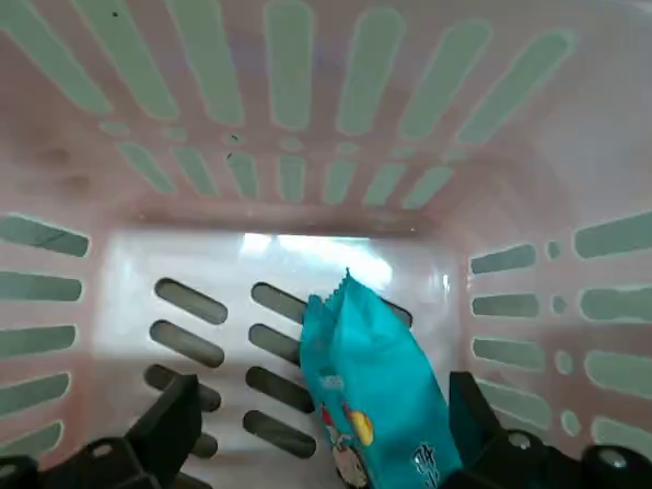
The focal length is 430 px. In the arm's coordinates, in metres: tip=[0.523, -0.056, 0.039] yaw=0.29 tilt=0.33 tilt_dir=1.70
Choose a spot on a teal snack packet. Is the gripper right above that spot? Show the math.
Teal snack packet: at (380, 406)
Going straight down, the gripper lands at: (328, 376)
Error right in the image ≈ 0.017 m
Error up in the image ≈ -0.007 m
Image right, in the arm's axes = (cos(yaw), sin(yaw)) = (cos(0.29), sin(0.29)) = (0.958, 0.286)
Image up, in the arm's axes = (-sin(yaw), cos(yaw)) = (-0.286, 0.958)
Move = error right · image right + error up · image up = 0.017 · (0.958, 0.286) + (-0.007) · (-0.286, 0.958) = (0.018, -0.002) m
Goal = tip + move = (0.523, -0.056) + (0.018, -0.002) = (0.541, -0.058) m
Length of the move = √(0.018² + (-0.002)²) = 0.018 m
Lined up (within 0.02 m)? 0.018 < 0.02, so yes
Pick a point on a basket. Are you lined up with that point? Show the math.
Basket: at (467, 136)
Going straight down, the gripper lands at: (328, 376)
Error right in the image ≈ 0.039 m
Error up in the image ≈ 0.070 m
Image right, in the arm's axes = (cos(yaw), sin(yaw)) = (cos(0.29), sin(0.29)) = (0.958, 0.286)
Image up, in the arm's axes = (-sin(yaw), cos(yaw)) = (-0.286, 0.958)
Move = error right · image right + error up · image up = 0.039 · (0.958, 0.286) + 0.070 · (-0.286, 0.958) = (0.017, 0.078) m
Goal = tip + move = (0.523, -0.056) + (0.017, 0.078) = (0.540, 0.022) m
Length of the move = √(0.017² + 0.078²) = 0.080 m
Lined up (within 0.02 m)? 0.080 ≥ 0.02, so no
